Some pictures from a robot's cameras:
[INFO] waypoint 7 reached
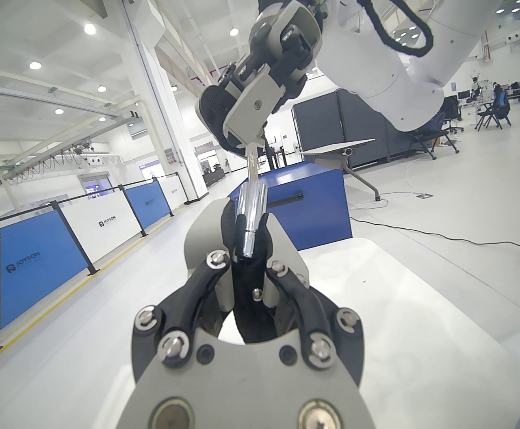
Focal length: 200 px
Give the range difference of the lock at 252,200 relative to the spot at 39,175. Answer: approximately -4.29 m
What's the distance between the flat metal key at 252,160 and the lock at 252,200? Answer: approximately 0.03 m
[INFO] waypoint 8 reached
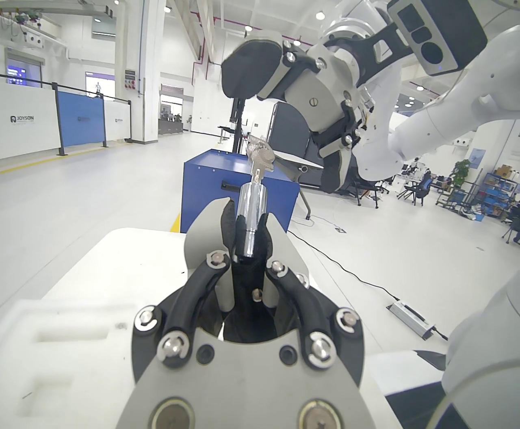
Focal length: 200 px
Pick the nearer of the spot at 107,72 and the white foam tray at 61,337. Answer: the white foam tray at 61,337
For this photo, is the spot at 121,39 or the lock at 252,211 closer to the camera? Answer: the lock at 252,211
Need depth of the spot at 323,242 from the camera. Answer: approximately 2.17 m
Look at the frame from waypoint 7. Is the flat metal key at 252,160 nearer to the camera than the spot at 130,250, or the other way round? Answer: the flat metal key at 252,160
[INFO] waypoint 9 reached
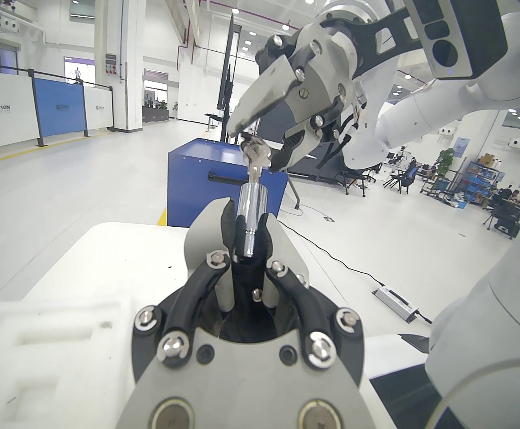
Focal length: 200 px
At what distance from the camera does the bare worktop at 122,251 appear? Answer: approximately 0.48 m
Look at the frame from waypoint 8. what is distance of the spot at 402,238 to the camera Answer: approximately 2.74 m
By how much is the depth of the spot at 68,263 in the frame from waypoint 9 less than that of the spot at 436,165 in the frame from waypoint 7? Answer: 2.42 m
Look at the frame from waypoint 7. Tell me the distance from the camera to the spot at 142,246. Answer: approximately 3.49 m
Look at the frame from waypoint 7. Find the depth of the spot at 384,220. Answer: approximately 1.86 m
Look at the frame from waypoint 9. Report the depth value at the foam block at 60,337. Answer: approximately 0.25 m
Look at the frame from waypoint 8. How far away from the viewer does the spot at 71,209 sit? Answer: approximately 1.75 m
